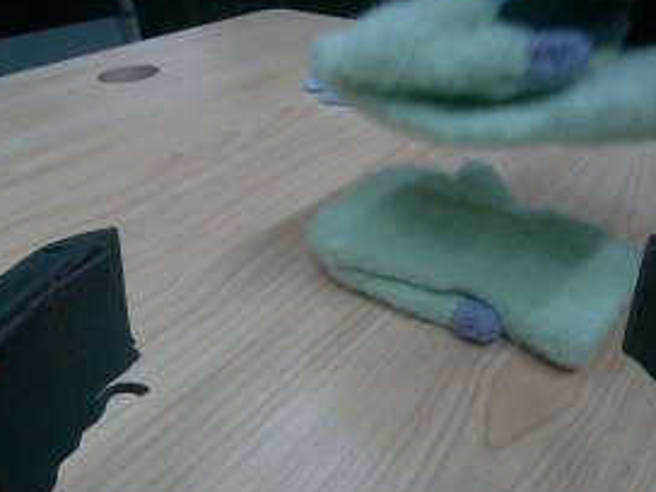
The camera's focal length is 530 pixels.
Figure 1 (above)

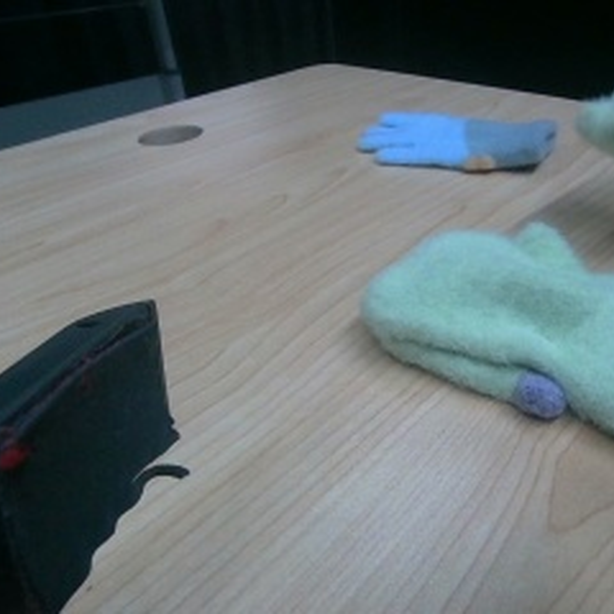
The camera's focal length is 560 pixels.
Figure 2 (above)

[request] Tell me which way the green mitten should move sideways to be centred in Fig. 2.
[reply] left
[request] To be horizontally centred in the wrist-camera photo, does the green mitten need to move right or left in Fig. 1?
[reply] left
